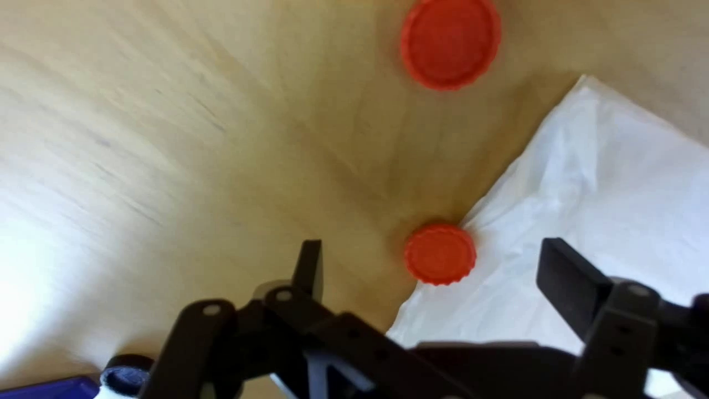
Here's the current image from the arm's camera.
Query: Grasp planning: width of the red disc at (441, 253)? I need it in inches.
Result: 1.3 in
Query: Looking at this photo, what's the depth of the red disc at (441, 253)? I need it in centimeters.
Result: 18.3 cm
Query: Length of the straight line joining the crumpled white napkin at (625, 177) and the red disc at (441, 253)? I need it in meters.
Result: 0.083 m
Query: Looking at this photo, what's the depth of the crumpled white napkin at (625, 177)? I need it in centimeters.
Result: 17.1 cm
